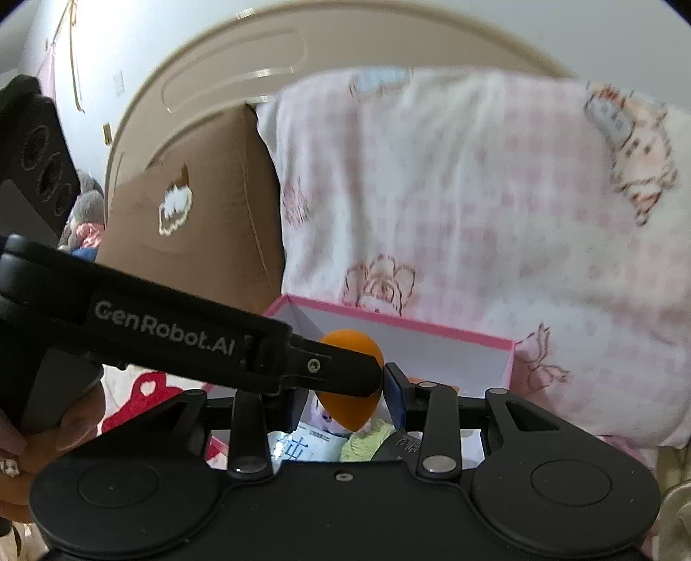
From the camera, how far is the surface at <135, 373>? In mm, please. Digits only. 487
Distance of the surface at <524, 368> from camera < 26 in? yes
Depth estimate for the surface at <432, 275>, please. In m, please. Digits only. 0.352
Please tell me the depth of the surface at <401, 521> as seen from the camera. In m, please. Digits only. 0.044
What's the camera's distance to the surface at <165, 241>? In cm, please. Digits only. 54.7
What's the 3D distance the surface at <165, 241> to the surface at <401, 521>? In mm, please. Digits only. 632
